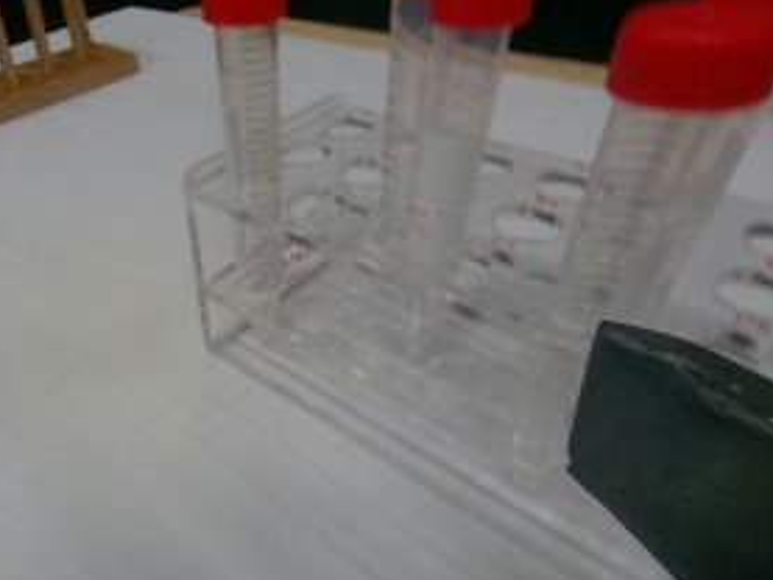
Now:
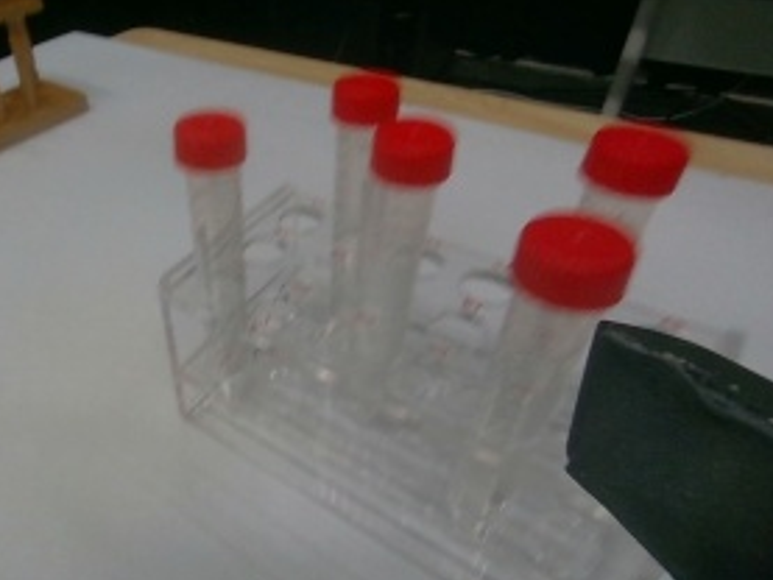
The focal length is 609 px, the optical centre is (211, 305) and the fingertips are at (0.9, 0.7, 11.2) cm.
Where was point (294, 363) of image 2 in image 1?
[336, 278]
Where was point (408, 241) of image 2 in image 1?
[475, 104]
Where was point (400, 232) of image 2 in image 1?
[465, 89]
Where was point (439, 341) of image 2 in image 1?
[506, 239]
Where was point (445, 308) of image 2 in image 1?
[514, 207]
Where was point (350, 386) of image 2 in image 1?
[398, 296]
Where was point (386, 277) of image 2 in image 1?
[446, 153]
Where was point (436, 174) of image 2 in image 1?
[510, 12]
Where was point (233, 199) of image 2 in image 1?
[269, 86]
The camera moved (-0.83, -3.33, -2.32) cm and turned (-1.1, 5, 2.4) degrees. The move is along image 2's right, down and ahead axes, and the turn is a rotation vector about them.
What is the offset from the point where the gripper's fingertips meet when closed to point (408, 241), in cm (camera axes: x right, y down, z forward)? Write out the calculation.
Match in image 1: (475, 104)
Lens distortion: small
With the camera's turn undone = (475, 104) rotated by (1.1, -5, -2.4) degrees = (407, 88)
Parallax in y = 88 - 241 = -153 px
Pixels from centre = 88 - 305 = -217 px
Depth = (focal length * move down - pixels from centre * move ahead) / parallax = (609 * (-3.33) - (-217) * (-2.32)) / (-153) = (-2027.97 - 503.44) / (-153) = -2531.41 / (-153) = 16.5 cm
Right of the camera = (x - centre x) * depth / focal length = (408 - 211) * 16.5 / 609 = 5.3 cm
Down from the camera = (y - centre y) * depth / focal length = (241 - 305) * 16.5 / 609 = -1.7 cm
From the fingertips = (right, down, depth) - fingertips = (5.3, -1.7, 16.5) - (0.9, 0.7, 11.2) = (4.4, -2.4, 5.3) cm
Between the fingers? no
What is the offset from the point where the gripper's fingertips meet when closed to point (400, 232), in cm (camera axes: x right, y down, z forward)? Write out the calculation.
Match in image 1: (465, 89)
Lens distortion: small
With the camera's turn undone = (465, 89) rotated by (1.1, -5, -2.4) degrees = (397, 74)
Parallax in y = 74 - 232 = -158 px
Pixels from centre = 74 - 305 = -231 px
Depth = (focal length * move down - pixels from centre * move ahead) / parallax = (609 * (-3.33) - (-231) * (-2.32)) / (-158) = (-2027.97 - 535.92) / (-158) = -2563.89 / (-158) = 16.2 cm
Right of the camera = (x - centre x) * depth / focal length = (400 - 211) * 16.2 / 609 = 5.0 cm
Down from the camera = (y - centre y) * depth / focal length = (232 - 305) * 16.2 / 609 = -1.9 cm
From the fingertips = (right, down, depth) - fingertips = (5.0, -1.9, 16.2) - (0.9, 0.7, 11.2) = (4.1, -2.6, 5.0) cm
Between the fingers? no
